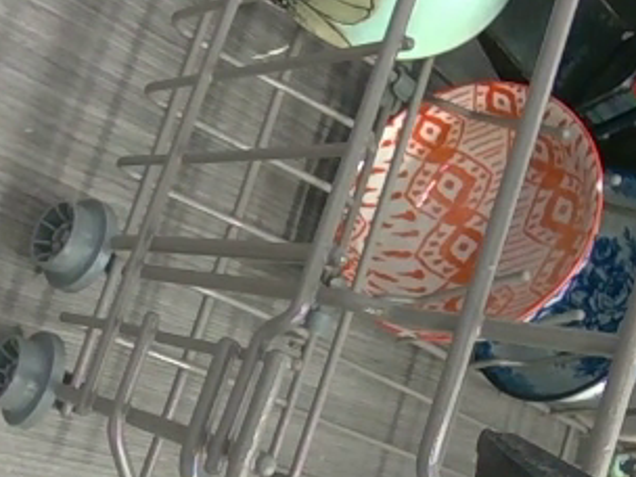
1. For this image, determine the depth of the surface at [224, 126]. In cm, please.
~39.8 centimetres
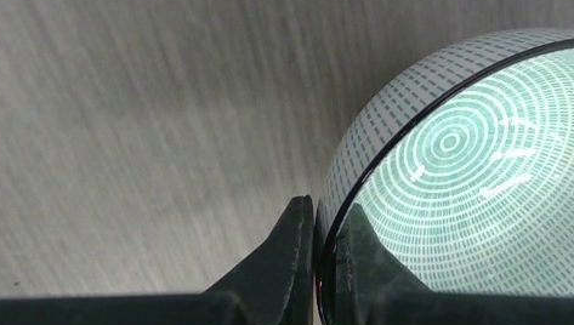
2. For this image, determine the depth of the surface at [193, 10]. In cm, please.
~15.3 centimetres
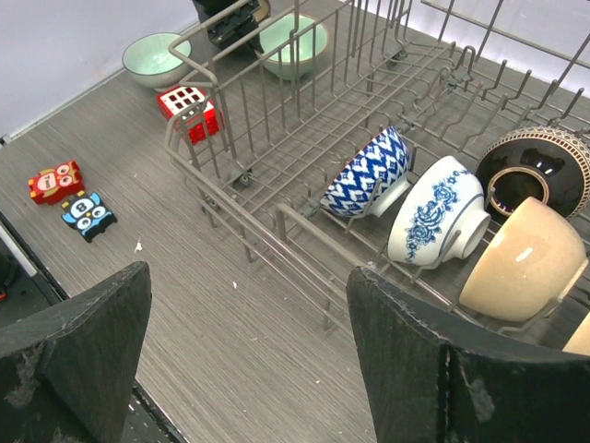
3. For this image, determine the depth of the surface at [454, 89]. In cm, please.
~62.9 centimetres
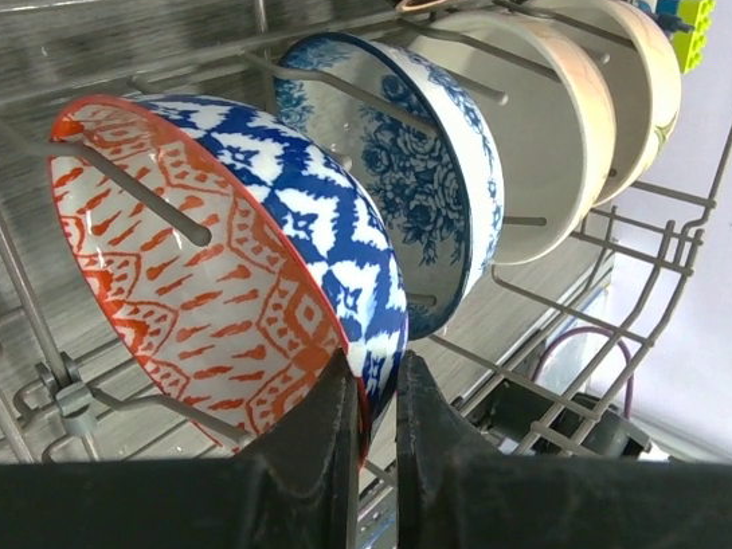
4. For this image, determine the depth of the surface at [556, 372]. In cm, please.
~75.3 centimetres
